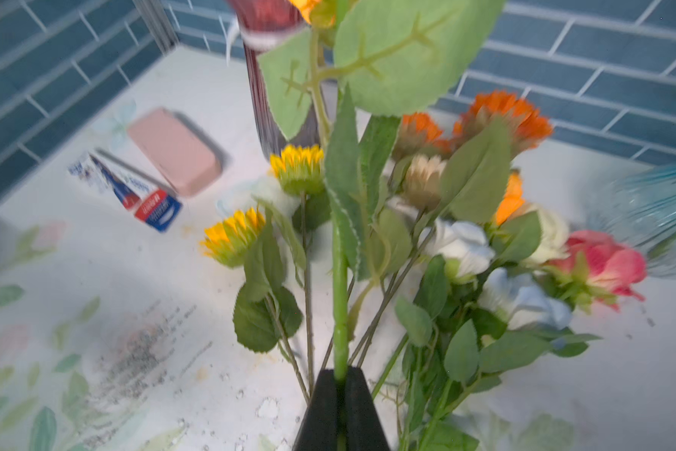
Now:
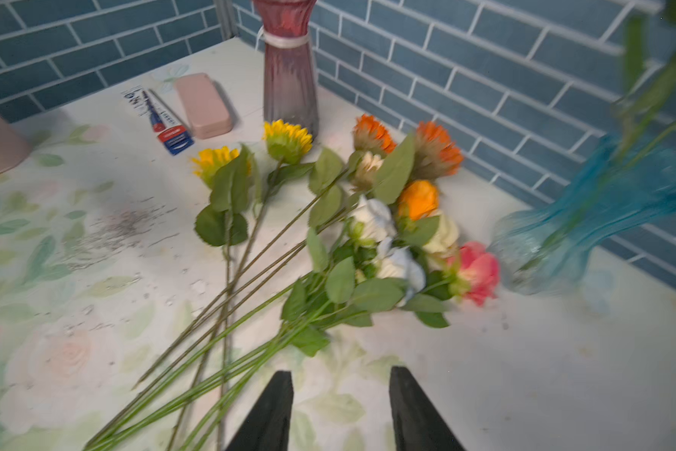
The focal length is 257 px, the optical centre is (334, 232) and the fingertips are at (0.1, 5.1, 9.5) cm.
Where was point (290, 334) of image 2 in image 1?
[420, 445]
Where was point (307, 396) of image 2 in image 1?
out of view
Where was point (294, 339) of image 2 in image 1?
[427, 448]
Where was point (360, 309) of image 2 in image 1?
[489, 373]
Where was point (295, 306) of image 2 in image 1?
[416, 409]
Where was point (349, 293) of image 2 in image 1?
[475, 363]
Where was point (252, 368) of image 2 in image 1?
out of view
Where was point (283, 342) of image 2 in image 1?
out of view
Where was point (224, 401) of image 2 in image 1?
out of view
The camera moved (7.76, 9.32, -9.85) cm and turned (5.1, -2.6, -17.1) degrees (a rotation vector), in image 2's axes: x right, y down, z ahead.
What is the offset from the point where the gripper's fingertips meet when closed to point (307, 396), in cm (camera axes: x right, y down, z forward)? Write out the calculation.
Same point in image 1: out of view, so can't triangulate
Depth by eye: about 29.0 cm
Right of the camera: about -3.1 cm
Down from the camera: about 17.3 cm
From the fingertips = (right, down, depth) - fingertips = (-3.1, 17.3, 29.0) - (0.1, 5.1, 9.5) = (-3.2, 12.2, 19.5) cm
Would the fingertips close on that exact spot? no
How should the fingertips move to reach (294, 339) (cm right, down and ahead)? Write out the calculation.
Same point in image 1: (427, 448)
Lens distortion: small
With the camera's turn undone = (427, 448) rotated by (-5.1, 2.6, 17.1) degrees = (370, 516)
Shift in y = 516 - 339 = 177 px
Pixels from centre = 516 - 232 = 284 px
Depth = (focal length * move down - pixels from centre * move ahead) / shift = (257 * 9.32 - 284 * (-9.85)) / 177 = (2395.24 - (-2797.4)) / 177 = 5192.64 / 177 = 29.3 cm
Right of the camera: about -4.6 cm
Down from the camera: about 11.3 cm
From the fingertips = (right, down, depth) - fingertips = (-4.6, 11.3, 29.3) - (0.1, 5.1, 9.5) = (-4.7, 6.2, 19.8) cm
Would the fingertips close on that exact spot? no
